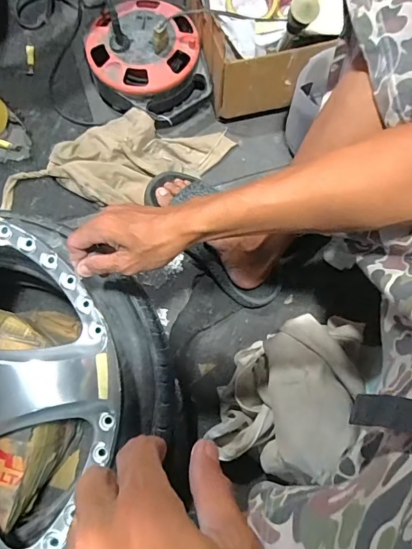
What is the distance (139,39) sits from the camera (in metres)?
0.752

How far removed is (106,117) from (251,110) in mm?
283

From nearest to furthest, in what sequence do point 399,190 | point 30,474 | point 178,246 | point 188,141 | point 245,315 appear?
point 399,190, point 178,246, point 30,474, point 245,315, point 188,141

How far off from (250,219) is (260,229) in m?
0.017

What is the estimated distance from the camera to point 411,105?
0.419m

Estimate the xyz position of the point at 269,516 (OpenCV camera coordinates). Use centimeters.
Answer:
(5.0, 19.2, 32.7)

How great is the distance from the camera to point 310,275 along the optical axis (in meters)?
0.728

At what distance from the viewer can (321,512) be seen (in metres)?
0.288

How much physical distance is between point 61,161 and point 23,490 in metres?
0.530

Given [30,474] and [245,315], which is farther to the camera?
[245,315]

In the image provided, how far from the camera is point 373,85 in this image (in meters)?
0.440

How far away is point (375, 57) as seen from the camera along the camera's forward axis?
430mm

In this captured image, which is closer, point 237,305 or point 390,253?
point 390,253

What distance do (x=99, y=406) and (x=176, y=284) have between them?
31.7 centimetres

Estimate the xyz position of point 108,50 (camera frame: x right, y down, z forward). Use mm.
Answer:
(-175, -402, 745)

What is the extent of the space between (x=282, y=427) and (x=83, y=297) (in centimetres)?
31.8

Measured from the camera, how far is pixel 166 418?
0.515 metres

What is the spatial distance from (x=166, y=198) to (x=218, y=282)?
16.4 cm

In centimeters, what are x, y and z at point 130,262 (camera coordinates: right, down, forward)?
(-7.7, -1.3, 41.9)

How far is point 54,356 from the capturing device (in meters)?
0.422

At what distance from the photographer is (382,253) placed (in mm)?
458

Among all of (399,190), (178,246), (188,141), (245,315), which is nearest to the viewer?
(399,190)

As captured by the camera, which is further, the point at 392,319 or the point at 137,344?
the point at 137,344
